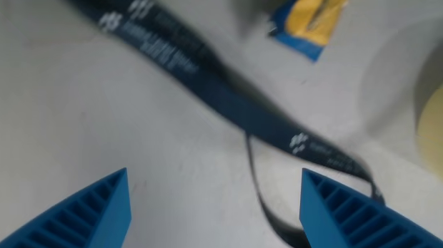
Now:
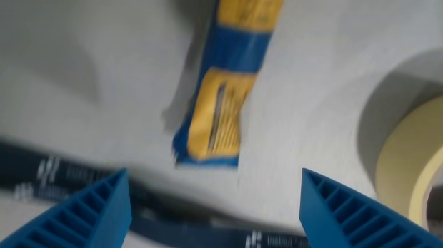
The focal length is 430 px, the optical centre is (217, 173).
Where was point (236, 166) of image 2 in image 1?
[314, 60]
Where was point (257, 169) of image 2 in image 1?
[324, 76]
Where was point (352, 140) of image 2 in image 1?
[415, 75]
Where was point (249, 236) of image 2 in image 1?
[296, 136]
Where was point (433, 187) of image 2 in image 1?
out of view
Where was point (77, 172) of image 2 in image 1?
[166, 20]
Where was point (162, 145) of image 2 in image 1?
[251, 21]
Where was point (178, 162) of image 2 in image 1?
[270, 35]
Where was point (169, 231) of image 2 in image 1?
[232, 104]
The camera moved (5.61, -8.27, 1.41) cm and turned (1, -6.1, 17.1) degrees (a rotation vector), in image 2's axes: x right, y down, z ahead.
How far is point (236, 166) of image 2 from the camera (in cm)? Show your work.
Match in image 1: (314, 60)
Lens distortion: small
Corrected for the turn = (314, 60) rotated by (-1, 6.1, -17.1) degrees = (324, 34)
Parallax in y = 34 - 166 = -132 px
Pixels from centre = 34 - 173 = -139 px
Depth = (focal length * move down - pixels from centre * move ahead) / parallax = (430 * (-8.27) - (-139) * 1.41) / (-132) = (-3556.1 - (-195.99)) / (-132) = -3360.11 / (-132) = 25.5 cm
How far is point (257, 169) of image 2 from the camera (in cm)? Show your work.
Match in image 1: (324, 76)
Lens distortion: small
Corrected for the turn = (324, 76) rotated by (-1, 6.1, -17.1) degrees = (339, 46)
Parallax in y = 46 - 169 = -123 px
Pixels from centre = 46 - 173 = -127 px
Depth = (focal length * move down - pixels from centre * move ahead) / parallax = (430 * (-8.27) - (-127) * 1.41) / (-123) = (-3556.1 - (-179.07)) / (-123) = -3377.03 / (-123) = 27.5 cm
